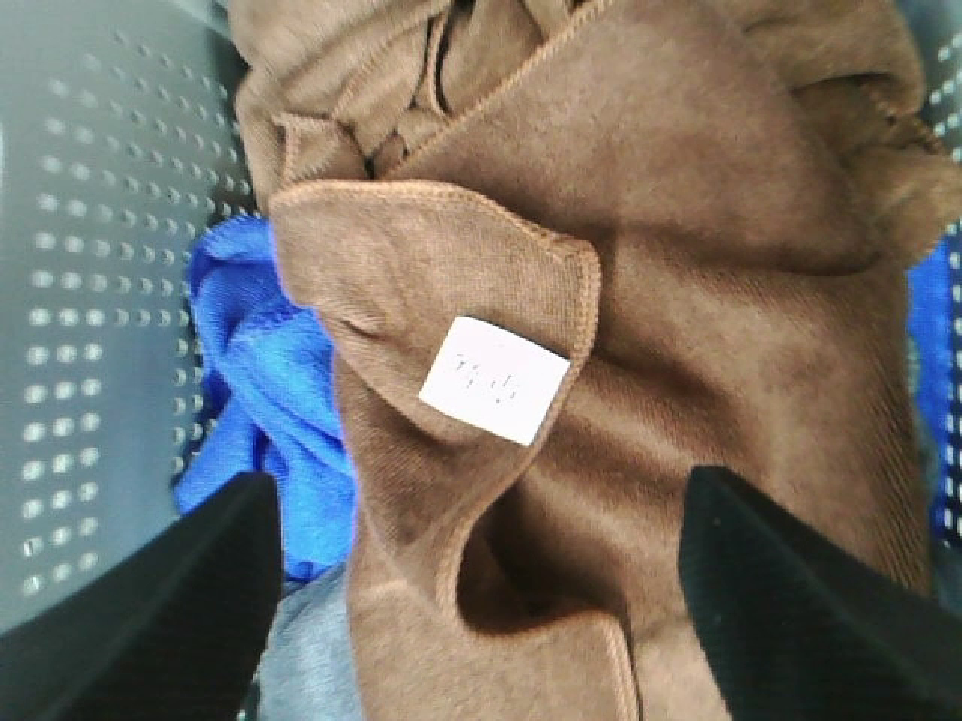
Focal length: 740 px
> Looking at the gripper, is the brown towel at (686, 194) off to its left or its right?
right
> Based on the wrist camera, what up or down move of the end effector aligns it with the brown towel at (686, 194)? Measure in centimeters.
up by 3.2
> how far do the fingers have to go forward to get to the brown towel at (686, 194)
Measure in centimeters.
11.3
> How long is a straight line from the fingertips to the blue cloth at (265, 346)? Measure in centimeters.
13.1
